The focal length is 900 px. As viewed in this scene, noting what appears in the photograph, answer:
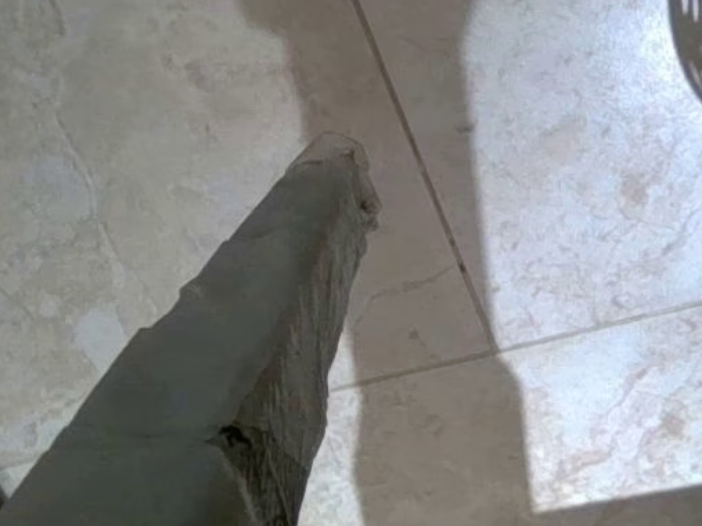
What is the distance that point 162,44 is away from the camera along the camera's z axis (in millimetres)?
532

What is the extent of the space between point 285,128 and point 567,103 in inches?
6.44

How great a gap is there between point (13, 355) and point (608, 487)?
0.41m

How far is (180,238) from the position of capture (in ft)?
1.93

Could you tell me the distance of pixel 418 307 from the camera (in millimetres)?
575

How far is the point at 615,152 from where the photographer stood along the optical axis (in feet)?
1.64

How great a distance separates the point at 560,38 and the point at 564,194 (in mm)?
94

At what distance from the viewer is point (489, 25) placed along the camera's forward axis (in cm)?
48.3

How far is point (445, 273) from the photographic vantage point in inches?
22.04

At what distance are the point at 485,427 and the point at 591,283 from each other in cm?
13.2

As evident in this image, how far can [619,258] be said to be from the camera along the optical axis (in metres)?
0.53

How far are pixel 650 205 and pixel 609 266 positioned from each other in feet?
0.15

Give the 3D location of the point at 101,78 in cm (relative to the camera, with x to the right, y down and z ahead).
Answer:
(-13.6, -10.5, 54.9)

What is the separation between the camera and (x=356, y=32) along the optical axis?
502 millimetres

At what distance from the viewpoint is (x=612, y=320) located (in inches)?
21.58

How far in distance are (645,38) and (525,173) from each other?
10.6 centimetres

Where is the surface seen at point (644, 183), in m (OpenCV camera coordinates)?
(0.171, -0.047, 0.503)

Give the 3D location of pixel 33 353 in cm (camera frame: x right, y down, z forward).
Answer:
(-20.2, 5.9, 65.2)
